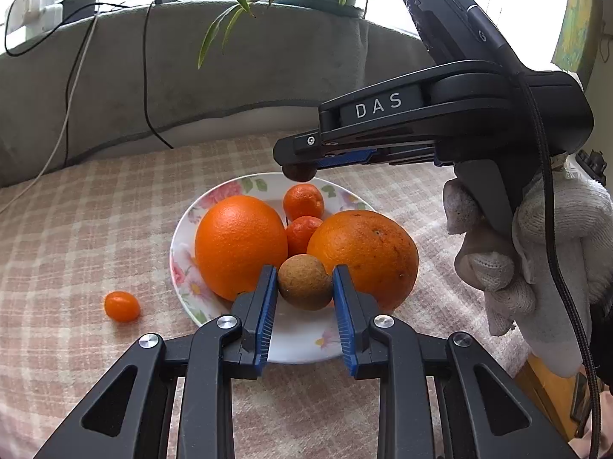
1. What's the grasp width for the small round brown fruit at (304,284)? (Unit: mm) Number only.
23
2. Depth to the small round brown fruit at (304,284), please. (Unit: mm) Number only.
112
